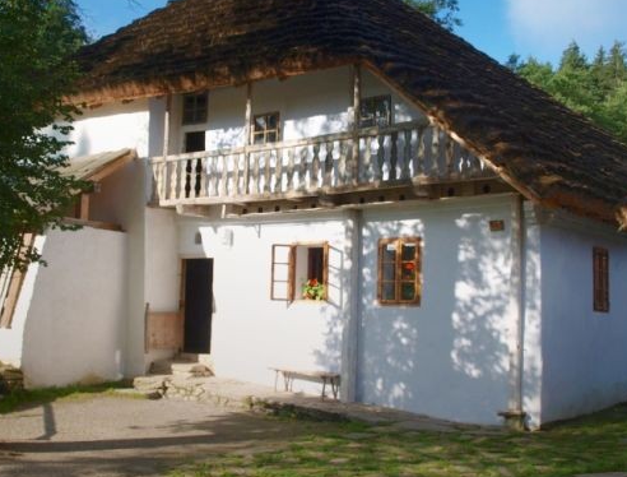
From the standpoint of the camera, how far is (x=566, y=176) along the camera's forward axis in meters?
10.3

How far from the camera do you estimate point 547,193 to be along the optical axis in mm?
9362

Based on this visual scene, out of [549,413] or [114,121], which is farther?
[114,121]

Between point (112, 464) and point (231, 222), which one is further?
point (231, 222)

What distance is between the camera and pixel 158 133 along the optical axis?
565 inches

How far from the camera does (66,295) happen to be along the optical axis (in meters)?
13.0

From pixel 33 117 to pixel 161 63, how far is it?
21.2 feet

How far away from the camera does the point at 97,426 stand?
1002 cm

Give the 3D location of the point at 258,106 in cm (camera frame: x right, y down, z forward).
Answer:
(-90, -214, 1360)

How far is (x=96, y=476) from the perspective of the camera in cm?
707

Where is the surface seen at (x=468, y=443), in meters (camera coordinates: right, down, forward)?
(1.64, 2.17, 8.97)

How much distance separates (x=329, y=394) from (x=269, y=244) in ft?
8.34

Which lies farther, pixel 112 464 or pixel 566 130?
pixel 566 130

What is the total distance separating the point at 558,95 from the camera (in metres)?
29.7

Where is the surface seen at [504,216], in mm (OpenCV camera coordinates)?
(2373, -279, 10470)

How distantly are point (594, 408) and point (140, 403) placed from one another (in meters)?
6.33

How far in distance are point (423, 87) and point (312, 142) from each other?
2040 mm

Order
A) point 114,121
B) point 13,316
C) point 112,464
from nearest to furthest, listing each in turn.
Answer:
1. point 112,464
2. point 13,316
3. point 114,121

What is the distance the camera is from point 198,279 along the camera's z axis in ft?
48.7

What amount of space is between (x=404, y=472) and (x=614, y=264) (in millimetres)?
6517

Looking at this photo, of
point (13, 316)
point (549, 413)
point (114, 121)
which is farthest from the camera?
point (114, 121)

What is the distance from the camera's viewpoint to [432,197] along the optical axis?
10976mm

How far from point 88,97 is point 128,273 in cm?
306
